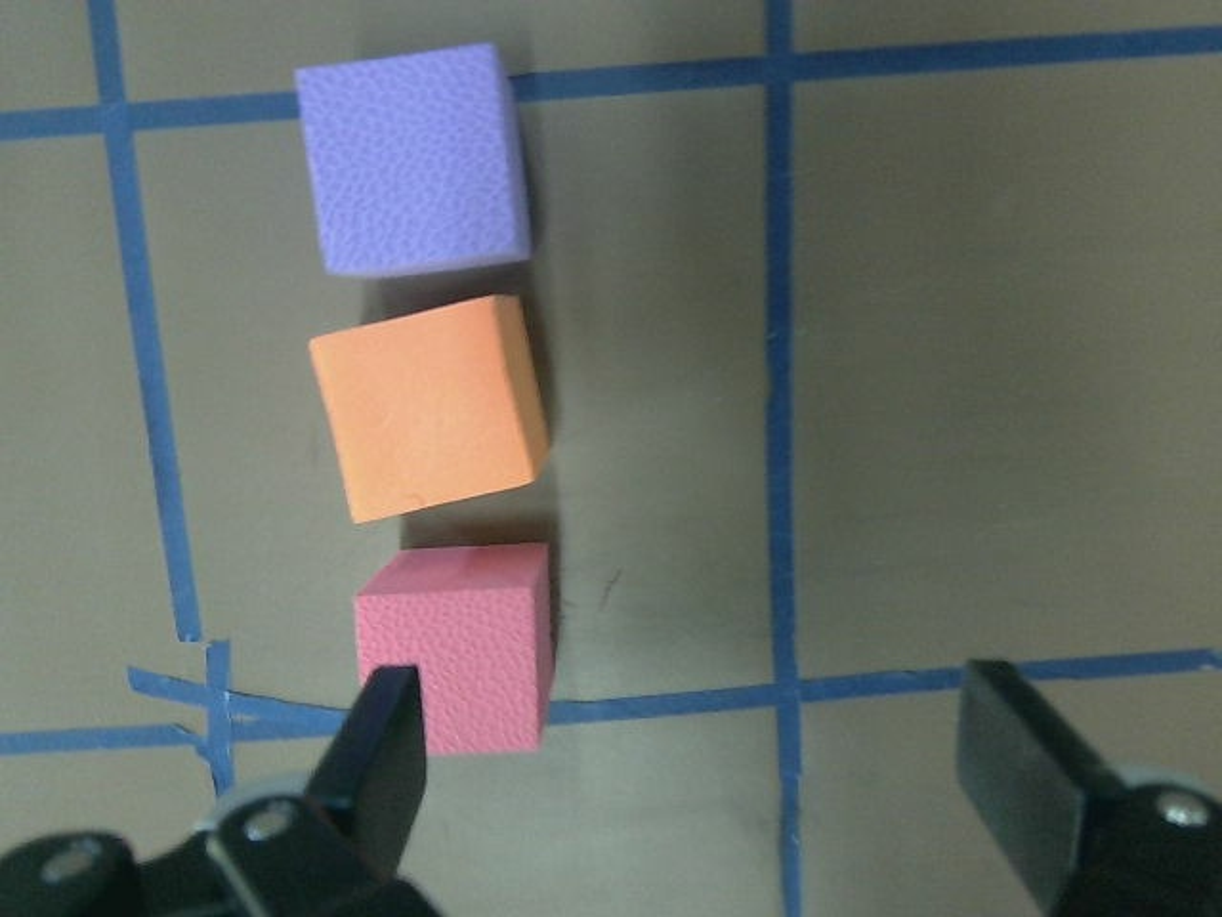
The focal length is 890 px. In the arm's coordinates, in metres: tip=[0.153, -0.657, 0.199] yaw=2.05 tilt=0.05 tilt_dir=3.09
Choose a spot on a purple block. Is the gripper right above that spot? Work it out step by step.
Purple block: at (413, 151)
Where the gripper would land: (655, 476)
Error right in the image ≈ -0.072 m
Error up in the image ≈ 0.111 m
Image right, in the arm's axes = (cos(yaw), sin(yaw)) = (cos(2.05), sin(2.05)) = (-0.461, 0.887)
Image up, in the arm's axes = (-sin(yaw), cos(yaw)) = (-0.887, -0.461)
Move = error right × image right + error up × image up = -0.072 × (-0.461, 0.887) + 0.111 × (-0.887, -0.461) = (-0.065, -0.115) m
Goal = tip + move = (0.153, -0.657) + (-0.065, -0.115) = (0.088, -0.772) m
Distance to move = √((-0.065)² + (-0.115)²) = 0.132 m
Lined up (within 0.02 m)? 0.132 ≥ 0.02, so no
